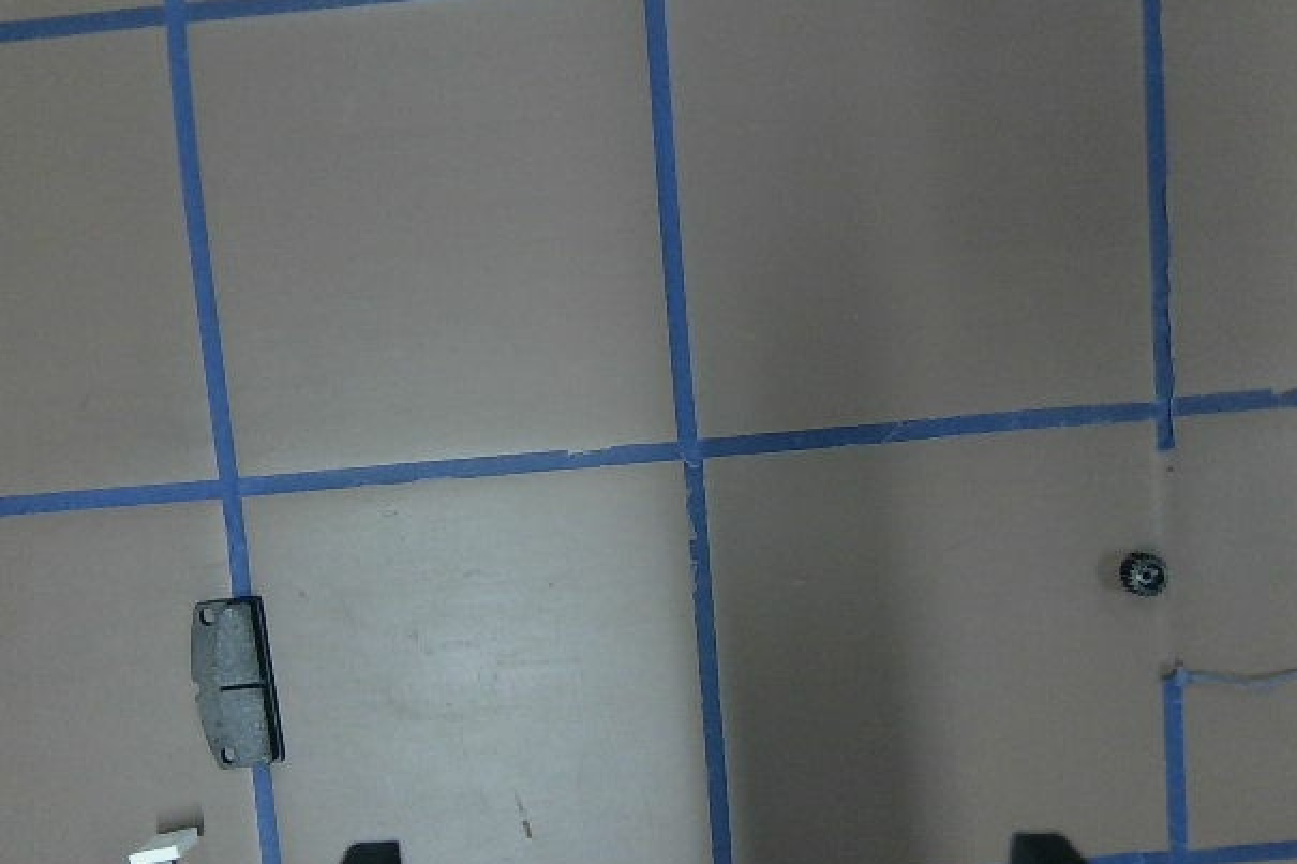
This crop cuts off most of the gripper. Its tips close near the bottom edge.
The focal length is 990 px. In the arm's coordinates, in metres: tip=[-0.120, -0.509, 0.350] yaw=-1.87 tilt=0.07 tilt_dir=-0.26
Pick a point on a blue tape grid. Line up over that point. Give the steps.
Blue tape grid: at (691, 449)
Where the gripper would land: (655, 583)
Error right in the picture ≈ 0.020 m
Error up in the picture ≈ 0.070 m
Picture right, in the arm's axes = (cos(yaw), sin(yaw)) = (cos(-1.87), sin(-1.87)) = (-0.295, -0.956)
Picture up, in the arm's axes = (-sin(yaw), cos(yaw)) = (0.956, -0.295)
Move = error right × picture right + error up × picture up = 0.020 × (-0.295, -0.956) + 0.070 × (0.956, -0.295) = (0.061, -0.040) m
Target = tip + move = (-0.120, -0.509) + (0.061, -0.040) = (-0.059, -0.549) m
Length of the move = √(0.061² + (-0.040)²) = 0.073 m
Lined up to begin with (within 0.02 m)? 0.073 ≥ 0.02, so no
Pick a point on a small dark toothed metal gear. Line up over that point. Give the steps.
Small dark toothed metal gear: at (1143, 577)
Where the gripper would land: (655, 583)
Error right in the picture ≈ 0.251 m
Error up in the picture ≈ -0.001 m
Picture right, in the arm's axes = (cos(yaw), sin(yaw)) = (cos(-1.87), sin(-1.87)) = (-0.295, -0.956)
Picture up, in the arm's axes = (-sin(yaw), cos(yaw)) = (0.956, -0.295)
Move = error right × picture right + error up × picture up = 0.251 × (-0.295, -0.956) + (-0.001) × (0.956, -0.295) = (-0.075, -0.240) m
Target = tip + move = (-0.120, -0.509) + (-0.075, -0.240) = (-0.195, -0.749) m
Length of the move = √((-0.075)² + (-0.240)²) = 0.251 m
Lined up to begin with (within 0.02 m)? 0.251 ≥ 0.02, so no
